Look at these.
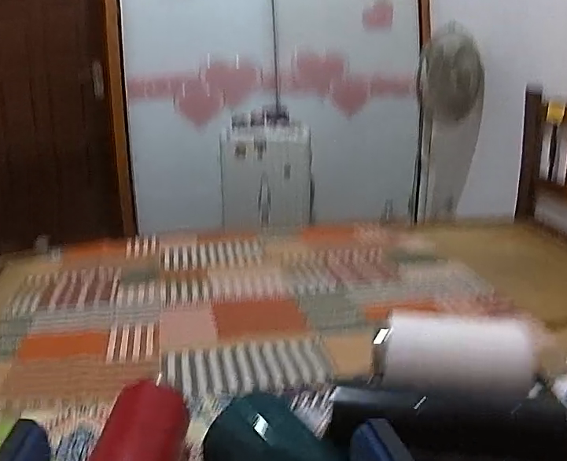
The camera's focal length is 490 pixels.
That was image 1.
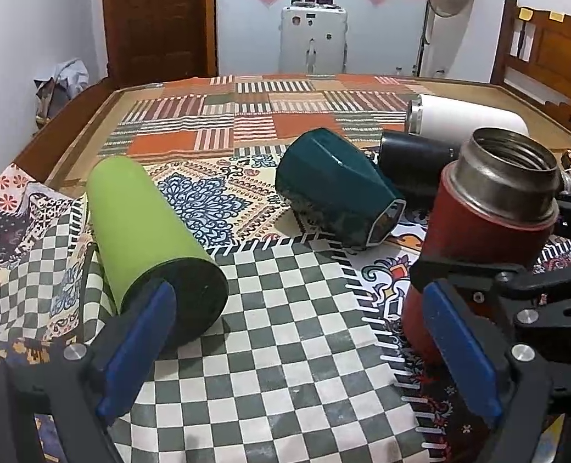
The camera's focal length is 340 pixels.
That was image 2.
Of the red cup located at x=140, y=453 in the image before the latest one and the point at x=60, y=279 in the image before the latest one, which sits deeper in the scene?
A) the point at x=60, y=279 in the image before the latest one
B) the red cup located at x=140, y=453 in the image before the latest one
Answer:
A)
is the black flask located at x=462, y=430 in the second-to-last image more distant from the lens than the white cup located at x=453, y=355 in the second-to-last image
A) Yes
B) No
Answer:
B)
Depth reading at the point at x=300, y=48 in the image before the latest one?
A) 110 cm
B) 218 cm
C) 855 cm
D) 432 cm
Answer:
B)
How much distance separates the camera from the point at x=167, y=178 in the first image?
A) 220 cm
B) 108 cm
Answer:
A)
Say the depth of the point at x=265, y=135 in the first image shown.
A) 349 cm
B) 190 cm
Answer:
B)
